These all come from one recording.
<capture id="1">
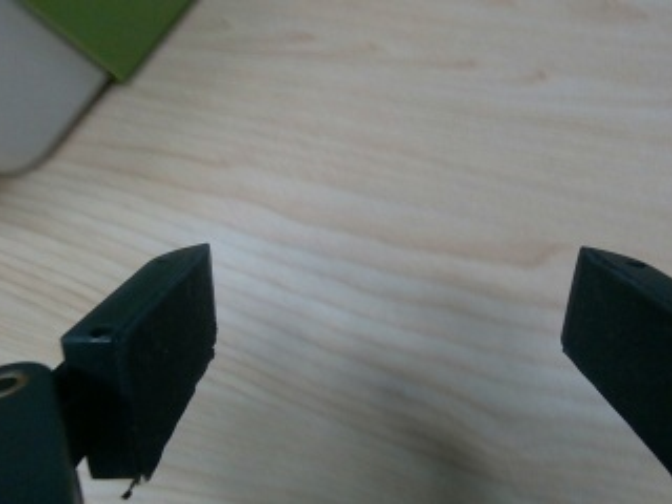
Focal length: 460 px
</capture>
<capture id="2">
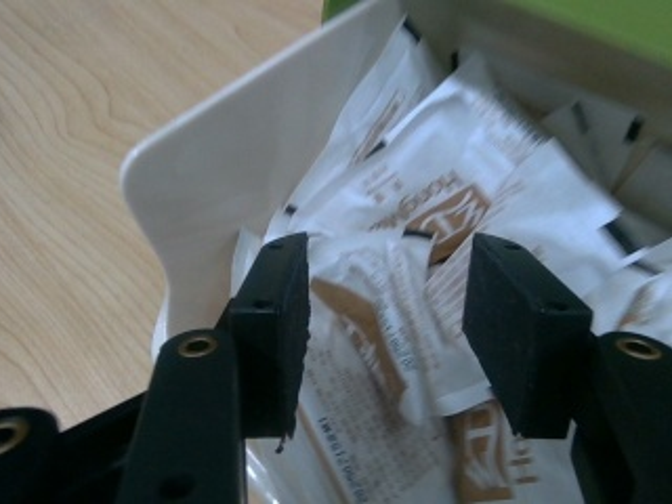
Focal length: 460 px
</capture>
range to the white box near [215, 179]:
0.120 metres
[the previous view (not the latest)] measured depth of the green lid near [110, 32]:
0.209 metres
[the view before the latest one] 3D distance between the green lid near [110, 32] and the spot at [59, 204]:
0.084 metres
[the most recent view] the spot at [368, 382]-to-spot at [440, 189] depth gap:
0.023 metres
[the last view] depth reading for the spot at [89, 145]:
0.259 metres
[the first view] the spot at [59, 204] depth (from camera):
0.187 metres
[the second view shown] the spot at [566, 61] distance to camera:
0.128 metres
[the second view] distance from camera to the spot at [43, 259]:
0.217 metres
